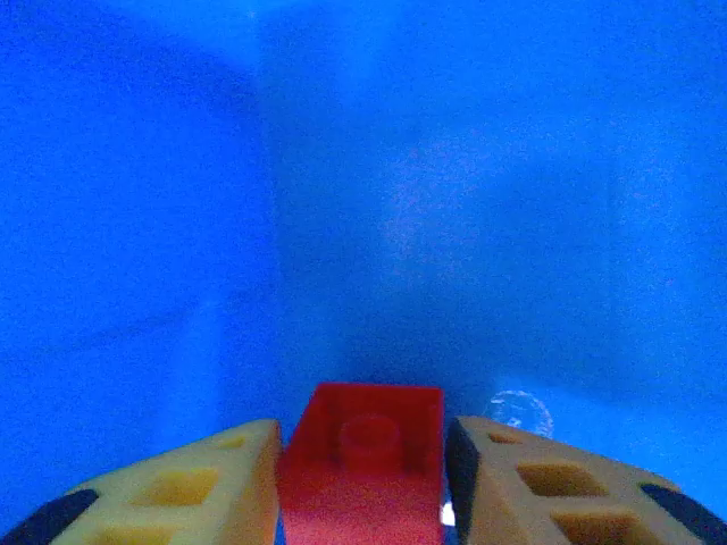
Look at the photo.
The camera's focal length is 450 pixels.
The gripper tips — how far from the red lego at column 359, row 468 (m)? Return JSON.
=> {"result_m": 0.010}
